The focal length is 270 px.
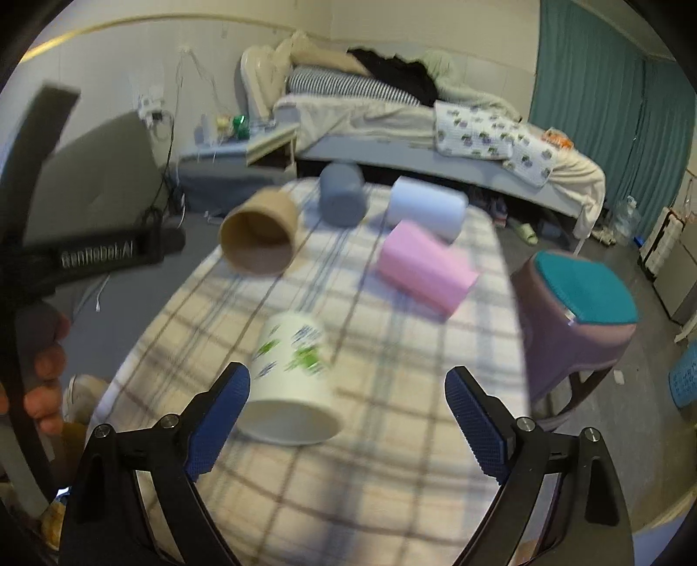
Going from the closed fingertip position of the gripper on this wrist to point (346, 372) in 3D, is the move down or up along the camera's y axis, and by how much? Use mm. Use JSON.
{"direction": "down", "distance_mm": 32}

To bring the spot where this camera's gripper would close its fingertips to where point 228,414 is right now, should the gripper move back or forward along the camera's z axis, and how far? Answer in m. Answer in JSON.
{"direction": "back", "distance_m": 0.041}

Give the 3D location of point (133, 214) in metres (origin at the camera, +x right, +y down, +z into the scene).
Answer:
(-0.702, -0.254, 0.644)

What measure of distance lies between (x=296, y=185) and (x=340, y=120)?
0.993 m

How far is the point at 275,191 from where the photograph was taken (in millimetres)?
311

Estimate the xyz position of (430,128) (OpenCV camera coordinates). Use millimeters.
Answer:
(417, -828, 1125)

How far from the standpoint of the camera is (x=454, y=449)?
17.2 cm

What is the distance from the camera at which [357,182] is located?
0.364 m

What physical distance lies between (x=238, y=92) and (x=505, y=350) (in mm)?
1674

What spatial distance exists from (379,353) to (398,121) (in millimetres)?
1312

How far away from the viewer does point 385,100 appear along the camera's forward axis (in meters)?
1.175

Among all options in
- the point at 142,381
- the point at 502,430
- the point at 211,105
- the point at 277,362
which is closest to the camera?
the point at 502,430

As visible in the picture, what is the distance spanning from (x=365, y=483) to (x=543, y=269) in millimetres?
463

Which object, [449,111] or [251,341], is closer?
[251,341]

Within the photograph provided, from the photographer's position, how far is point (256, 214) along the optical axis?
1.095 ft

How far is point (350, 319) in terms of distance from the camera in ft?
0.868

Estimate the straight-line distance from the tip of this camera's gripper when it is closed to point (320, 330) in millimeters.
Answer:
73

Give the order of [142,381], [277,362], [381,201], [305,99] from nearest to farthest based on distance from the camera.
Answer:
[277,362]
[142,381]
[381,201]
[305,99]

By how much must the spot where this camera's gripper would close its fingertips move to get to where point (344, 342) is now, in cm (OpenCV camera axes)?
(-0.4, 1.0, 11.7)

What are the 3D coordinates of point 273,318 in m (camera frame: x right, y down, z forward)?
(-0.056, 0.020, 0.198)

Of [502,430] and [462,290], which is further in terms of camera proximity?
[462,290]

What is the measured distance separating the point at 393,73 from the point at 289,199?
4.744ft

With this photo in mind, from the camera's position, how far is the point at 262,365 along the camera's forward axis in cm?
15.9

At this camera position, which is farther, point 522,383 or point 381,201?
point 381,201

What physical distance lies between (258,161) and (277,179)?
0.486 m

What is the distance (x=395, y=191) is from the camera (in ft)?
1.110

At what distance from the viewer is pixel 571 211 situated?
1.082 meters
